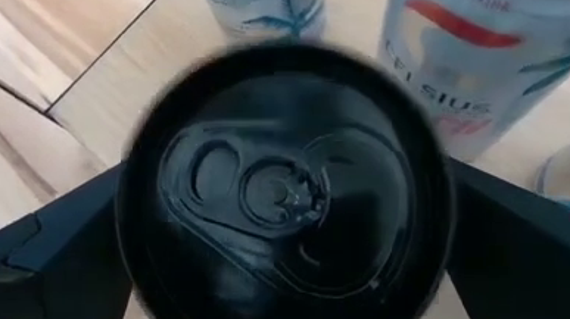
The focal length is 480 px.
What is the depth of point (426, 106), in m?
0.152
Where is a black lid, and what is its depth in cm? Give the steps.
Location: (285, 199)
Opposite edges: (118, 196), (452, 196)
Span in pixels = 452 − 118 = 334 px
True span ≈ 5.6 cm
Distance from the camera = focal length × true span ÷ span in pixels = 480 × 5.6 ÷ 334 = 8.0 cm
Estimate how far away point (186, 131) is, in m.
0.088
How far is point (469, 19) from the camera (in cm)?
10.3
